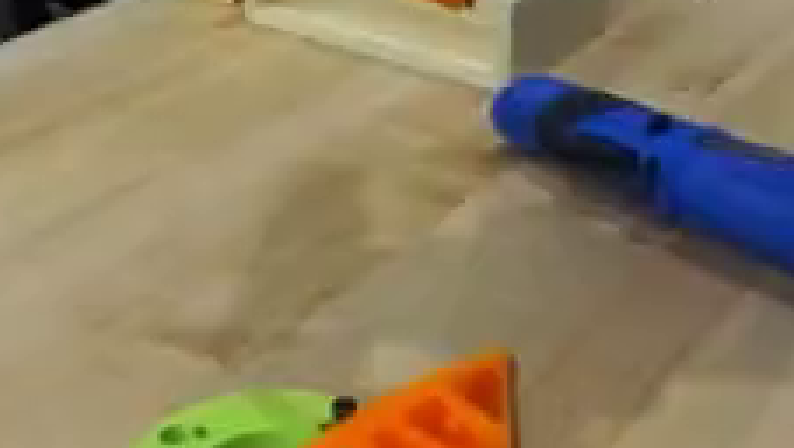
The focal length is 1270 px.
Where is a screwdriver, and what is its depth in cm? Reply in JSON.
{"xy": [750, 194], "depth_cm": 52.2}
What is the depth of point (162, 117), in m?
0.65
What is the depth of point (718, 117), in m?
0.67
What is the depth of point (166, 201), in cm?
57.5
